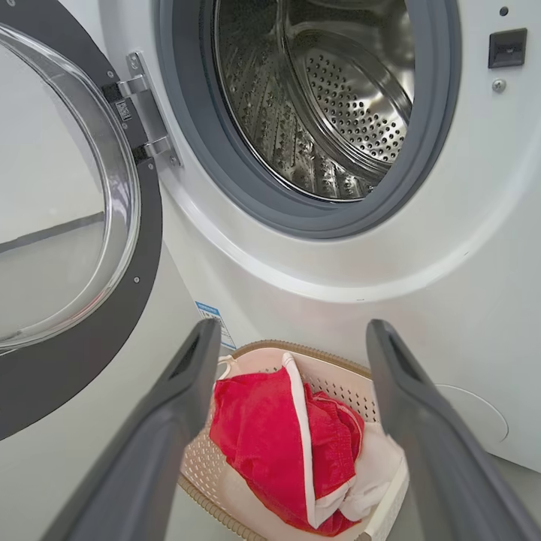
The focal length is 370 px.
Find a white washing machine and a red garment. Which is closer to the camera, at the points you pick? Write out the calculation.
White washing machine: at (273, 106), depth ≈ 63.4 cm
Red garment: at (256, 430), depth ≈ 43.9 cm
Depths: 43.9 < 63.4
Closer: red garment
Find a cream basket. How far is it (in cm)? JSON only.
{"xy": [203, 474], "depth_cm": 48.4}
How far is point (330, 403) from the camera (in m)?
0.480
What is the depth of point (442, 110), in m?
0.279
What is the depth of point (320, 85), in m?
0.654
